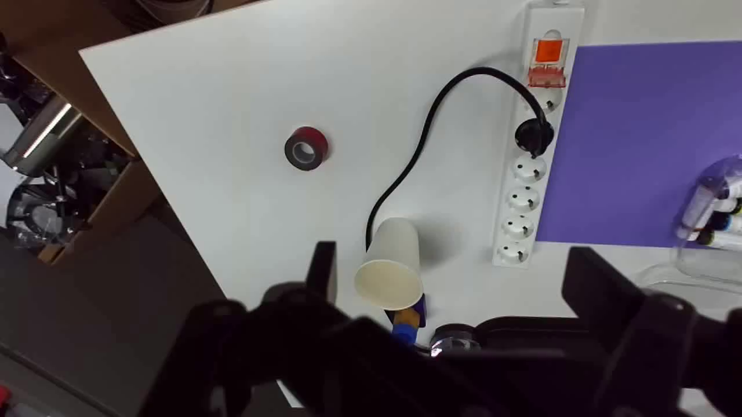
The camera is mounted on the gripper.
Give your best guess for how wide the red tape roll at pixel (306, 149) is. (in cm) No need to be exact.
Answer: 6cm
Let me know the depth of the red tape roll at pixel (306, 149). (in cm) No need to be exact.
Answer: 54cm
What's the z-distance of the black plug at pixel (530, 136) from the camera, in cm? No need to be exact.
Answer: 45cm
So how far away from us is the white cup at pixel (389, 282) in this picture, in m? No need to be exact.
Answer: 0.55m
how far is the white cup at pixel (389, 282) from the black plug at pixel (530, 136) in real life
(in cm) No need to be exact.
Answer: 24cm
